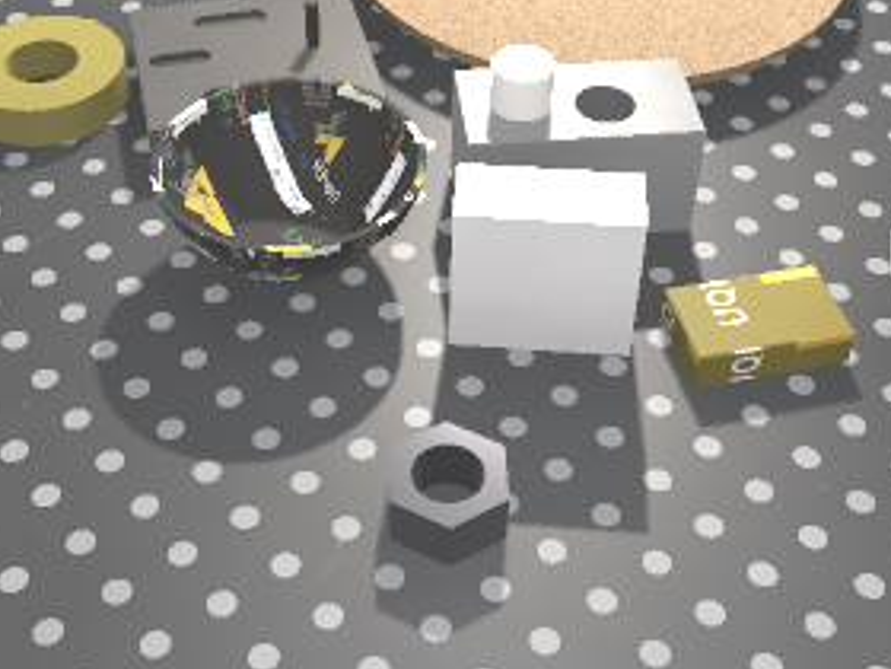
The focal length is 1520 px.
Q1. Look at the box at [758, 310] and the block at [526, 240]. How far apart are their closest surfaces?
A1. 1.1cm

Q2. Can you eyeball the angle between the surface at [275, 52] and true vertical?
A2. 90 deg

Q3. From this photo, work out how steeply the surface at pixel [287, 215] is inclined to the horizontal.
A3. 1 deg

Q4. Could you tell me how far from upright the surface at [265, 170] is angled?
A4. 41 deg

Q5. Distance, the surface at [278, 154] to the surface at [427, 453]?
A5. 16.5cm

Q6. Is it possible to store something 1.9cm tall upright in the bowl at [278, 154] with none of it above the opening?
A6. yes

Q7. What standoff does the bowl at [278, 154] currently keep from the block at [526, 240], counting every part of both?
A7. 1.5cm

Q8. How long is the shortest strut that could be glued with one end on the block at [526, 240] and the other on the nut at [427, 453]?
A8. 5.5cm

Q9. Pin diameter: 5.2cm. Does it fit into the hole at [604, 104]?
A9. no

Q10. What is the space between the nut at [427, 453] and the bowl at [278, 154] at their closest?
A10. 7.4cm

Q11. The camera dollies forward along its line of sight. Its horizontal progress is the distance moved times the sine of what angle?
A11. 44 deg

